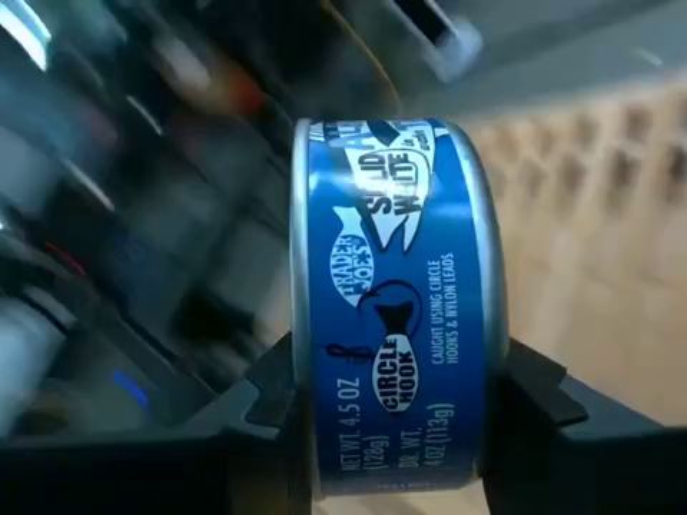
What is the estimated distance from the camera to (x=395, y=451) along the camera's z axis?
78 millimetres

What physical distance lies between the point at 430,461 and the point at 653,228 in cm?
18.5

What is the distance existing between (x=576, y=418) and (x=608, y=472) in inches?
0.47

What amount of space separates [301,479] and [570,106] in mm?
283

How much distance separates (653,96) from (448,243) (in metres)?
0.234

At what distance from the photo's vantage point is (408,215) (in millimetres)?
77

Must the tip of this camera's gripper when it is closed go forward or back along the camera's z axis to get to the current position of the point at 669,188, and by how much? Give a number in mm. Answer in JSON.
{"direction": "forward", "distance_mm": 102}

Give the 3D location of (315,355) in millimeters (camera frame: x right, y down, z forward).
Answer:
(-4, 16, 74)

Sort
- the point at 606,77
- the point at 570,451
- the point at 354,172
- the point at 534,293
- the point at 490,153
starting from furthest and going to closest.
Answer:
the point at 606,77, the point at 490,153, the point at 534,293, the point at 354,172, the point at 570,451

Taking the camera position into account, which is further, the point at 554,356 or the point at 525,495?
the point at 554,356

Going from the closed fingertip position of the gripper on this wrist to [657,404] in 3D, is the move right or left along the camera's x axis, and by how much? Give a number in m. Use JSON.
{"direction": "right", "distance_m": 0.108}

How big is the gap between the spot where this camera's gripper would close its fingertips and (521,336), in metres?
0.148

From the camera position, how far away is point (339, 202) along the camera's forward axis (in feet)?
0.259

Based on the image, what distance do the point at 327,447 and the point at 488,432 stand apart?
0.028 m

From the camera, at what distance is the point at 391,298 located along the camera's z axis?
0.074 meters

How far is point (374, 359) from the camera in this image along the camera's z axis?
73 mm

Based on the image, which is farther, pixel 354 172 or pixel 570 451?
pixel 354 172

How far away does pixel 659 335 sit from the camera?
0.185 meters

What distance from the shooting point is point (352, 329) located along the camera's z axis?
0.073 metres

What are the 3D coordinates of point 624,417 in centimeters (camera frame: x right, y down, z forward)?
(3.8, 2.2, 6.2)

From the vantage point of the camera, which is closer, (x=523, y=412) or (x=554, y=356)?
(x=523, y=412)

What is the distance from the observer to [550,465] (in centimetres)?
6.2

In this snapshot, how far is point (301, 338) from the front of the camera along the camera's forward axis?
0.244ft

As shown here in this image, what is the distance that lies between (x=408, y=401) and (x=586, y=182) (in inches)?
8.71

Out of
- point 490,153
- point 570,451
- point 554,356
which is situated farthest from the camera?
point 490,153

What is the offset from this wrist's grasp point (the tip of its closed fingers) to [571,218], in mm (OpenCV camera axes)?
(109, -40, 135)

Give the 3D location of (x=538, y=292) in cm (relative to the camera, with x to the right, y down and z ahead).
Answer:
(10.1, 1.8, 23.8)
